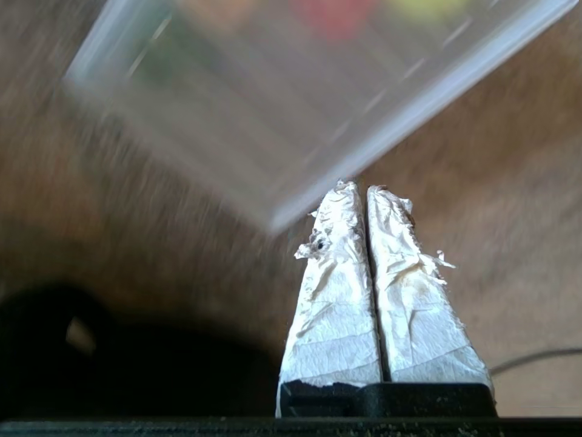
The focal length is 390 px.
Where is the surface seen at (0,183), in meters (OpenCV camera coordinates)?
(-0.305, -0.037, 0.440)

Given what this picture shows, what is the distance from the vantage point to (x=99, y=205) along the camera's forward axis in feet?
1.463

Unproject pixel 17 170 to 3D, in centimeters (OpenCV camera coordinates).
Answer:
(-28.0, -4.9, 42.7)

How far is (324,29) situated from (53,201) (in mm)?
356

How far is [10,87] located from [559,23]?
46.7 centimetres

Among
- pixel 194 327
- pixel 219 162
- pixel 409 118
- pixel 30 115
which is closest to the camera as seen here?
pixel 409 118

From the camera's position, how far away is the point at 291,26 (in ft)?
0.846

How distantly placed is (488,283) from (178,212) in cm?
38.4

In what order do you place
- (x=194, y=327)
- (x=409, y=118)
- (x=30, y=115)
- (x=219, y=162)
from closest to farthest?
(x=409, y=118) < (x=219, y=162) < (x=30, y=115) < (x=194, y=327)

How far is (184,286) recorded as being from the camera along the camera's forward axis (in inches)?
20.39

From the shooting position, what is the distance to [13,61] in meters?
0.355

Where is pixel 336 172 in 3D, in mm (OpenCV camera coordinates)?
(35, -35, 296)

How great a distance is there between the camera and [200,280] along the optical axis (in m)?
0.506

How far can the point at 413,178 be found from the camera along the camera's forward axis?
1.256 ft

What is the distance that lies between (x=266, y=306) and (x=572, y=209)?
1.256ft

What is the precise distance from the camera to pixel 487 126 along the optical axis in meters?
0.341

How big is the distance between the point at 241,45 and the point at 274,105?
4.5cm

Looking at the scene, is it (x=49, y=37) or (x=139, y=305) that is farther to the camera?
(x=139, y=305)

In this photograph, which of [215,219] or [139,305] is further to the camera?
[139,305]

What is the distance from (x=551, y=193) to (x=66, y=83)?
476 millimetres

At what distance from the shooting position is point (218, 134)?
300mm

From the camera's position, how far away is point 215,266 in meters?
0.488

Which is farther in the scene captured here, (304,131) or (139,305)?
(139,305)
